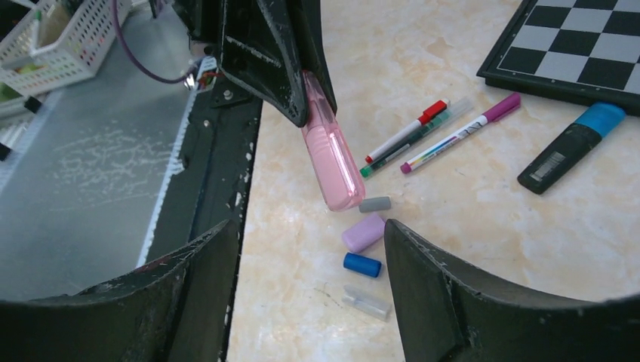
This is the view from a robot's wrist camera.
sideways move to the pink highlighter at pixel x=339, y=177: right by 0.014 m
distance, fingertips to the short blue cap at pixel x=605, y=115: 0.300 m
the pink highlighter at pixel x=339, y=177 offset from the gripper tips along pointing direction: 0.034 m
